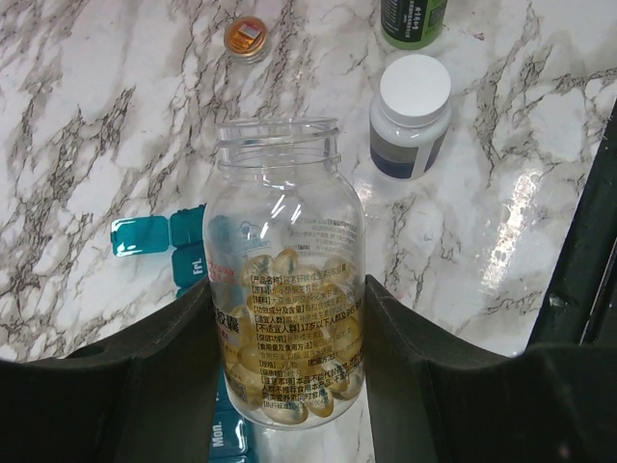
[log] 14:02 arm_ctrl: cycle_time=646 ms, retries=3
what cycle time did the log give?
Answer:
the cycle time was 646 ms.
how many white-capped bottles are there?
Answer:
there's one white-capped bottle.
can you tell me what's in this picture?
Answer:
a gripper's dark fingers are around a clear jar of yellowish capsules above a marble-patterned surface, with a teal pill organizer, a white-capped bottle and a few other small items nearby.
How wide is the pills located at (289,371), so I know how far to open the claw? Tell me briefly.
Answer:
About 4.4 cm, judging by the image.
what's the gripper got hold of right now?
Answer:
it's holding a clear jar with yellowish capsules inside.
